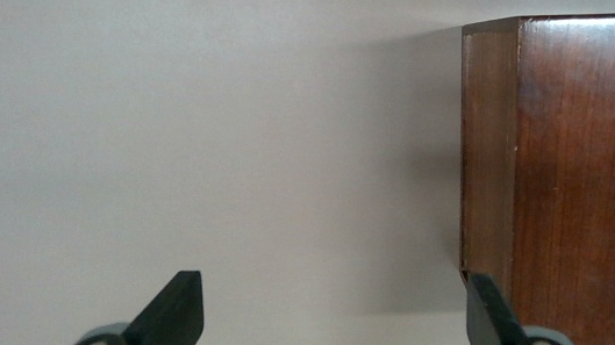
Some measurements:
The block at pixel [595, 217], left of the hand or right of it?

right

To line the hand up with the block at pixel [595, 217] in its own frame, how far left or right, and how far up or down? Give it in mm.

222 right, 42 down

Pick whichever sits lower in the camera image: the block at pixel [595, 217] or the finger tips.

the finger tips

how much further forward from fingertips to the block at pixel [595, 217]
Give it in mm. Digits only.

241

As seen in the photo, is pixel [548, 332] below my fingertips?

yes

